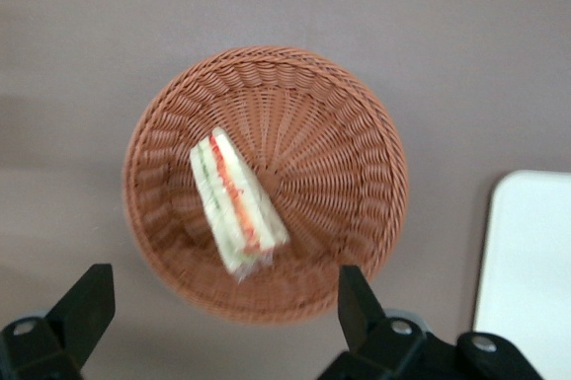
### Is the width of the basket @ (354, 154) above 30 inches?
no

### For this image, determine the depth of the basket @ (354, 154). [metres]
Approximately 0.431 metres.

